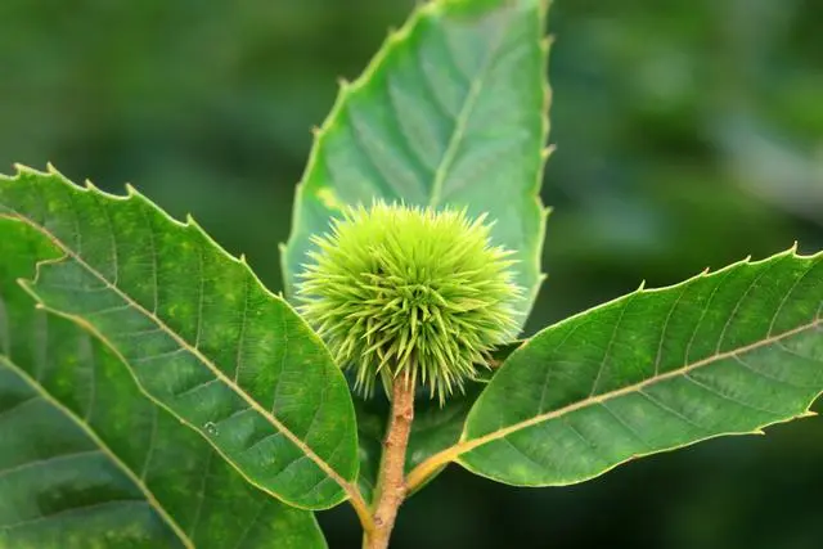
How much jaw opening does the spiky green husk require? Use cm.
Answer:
4.3
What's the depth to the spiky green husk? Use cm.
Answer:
34.1
